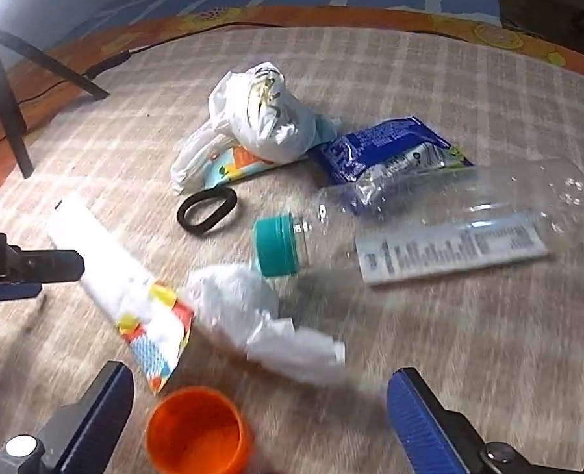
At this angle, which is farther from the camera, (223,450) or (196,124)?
(196,124)

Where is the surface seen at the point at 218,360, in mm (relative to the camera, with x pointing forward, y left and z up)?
(206, 39, -66)

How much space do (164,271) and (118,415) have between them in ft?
0.52

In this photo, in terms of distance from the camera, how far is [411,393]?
100 mm

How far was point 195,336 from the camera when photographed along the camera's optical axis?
8.50 inches

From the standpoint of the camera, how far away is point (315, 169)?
0.28 meters

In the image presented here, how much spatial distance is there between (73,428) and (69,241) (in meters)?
0.24

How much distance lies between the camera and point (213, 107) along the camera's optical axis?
0.28m

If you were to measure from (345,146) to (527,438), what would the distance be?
0.21 m

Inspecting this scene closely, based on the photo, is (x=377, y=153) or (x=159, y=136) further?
(x=159, y=136)

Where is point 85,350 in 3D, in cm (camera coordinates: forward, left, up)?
(22.1, 13.0, -7.1)

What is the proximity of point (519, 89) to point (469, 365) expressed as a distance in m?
0.26

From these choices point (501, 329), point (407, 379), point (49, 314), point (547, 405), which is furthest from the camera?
point (49, 314)

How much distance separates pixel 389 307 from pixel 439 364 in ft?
0.14

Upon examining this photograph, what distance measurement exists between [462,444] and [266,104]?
21.8 cm

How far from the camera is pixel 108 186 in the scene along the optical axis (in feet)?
1.02

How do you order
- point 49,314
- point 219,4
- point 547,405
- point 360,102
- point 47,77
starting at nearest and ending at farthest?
1. point 547,405
2. point 49,314
3. point 360,102
4. point 47,77
5. point 219,4

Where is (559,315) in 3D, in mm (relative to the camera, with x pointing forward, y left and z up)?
(188, -154, -42)

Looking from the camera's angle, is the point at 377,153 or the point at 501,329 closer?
the point at 501,329

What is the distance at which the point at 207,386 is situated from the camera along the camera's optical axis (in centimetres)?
19.7

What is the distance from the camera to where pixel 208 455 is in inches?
6.79

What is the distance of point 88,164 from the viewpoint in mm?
340

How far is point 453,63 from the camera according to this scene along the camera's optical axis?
338mm
